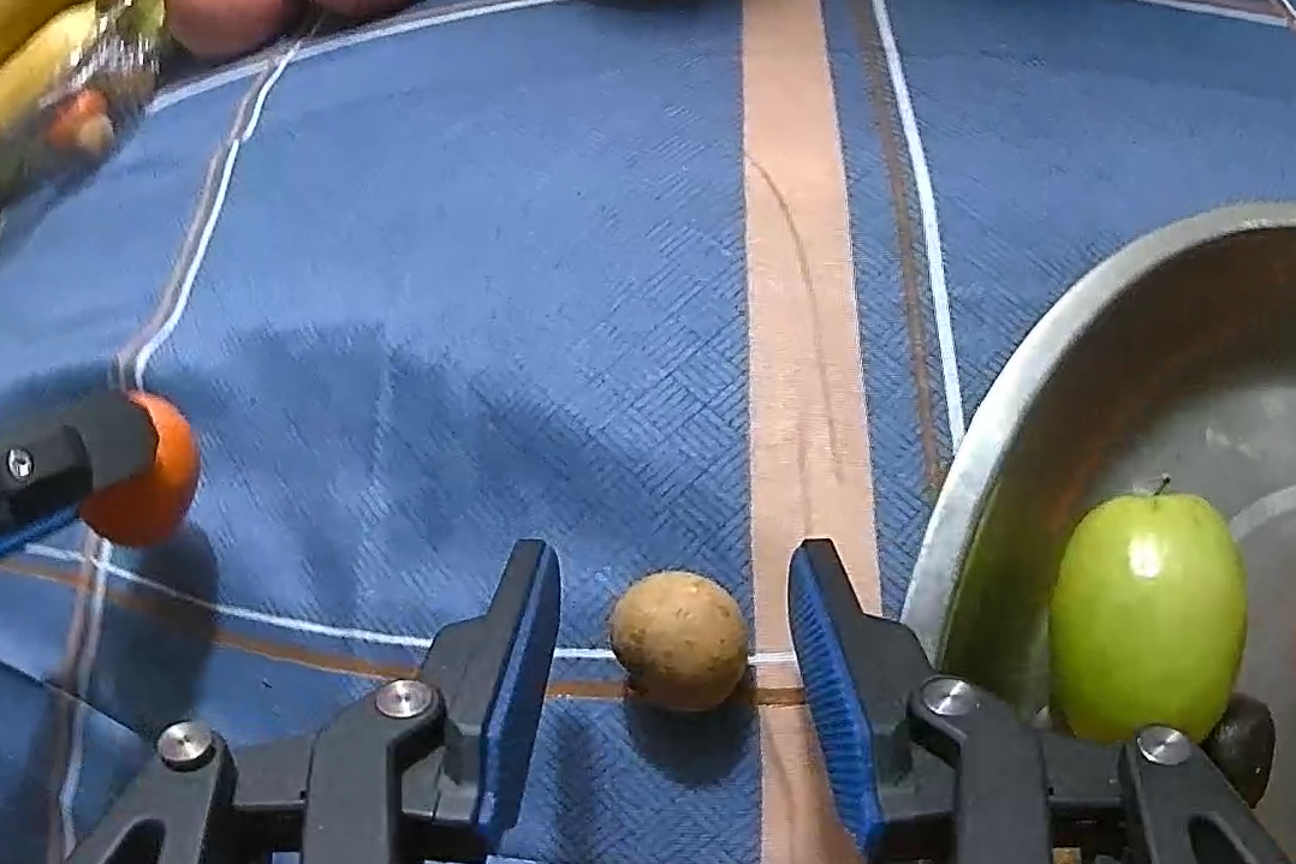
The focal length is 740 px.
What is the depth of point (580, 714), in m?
0.14
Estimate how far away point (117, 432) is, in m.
0.13
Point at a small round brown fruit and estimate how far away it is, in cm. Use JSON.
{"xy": [681, 638], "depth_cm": 12.2}
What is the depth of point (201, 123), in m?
0.27
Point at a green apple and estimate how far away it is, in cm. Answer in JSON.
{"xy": [1148, 600], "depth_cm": 9.9}
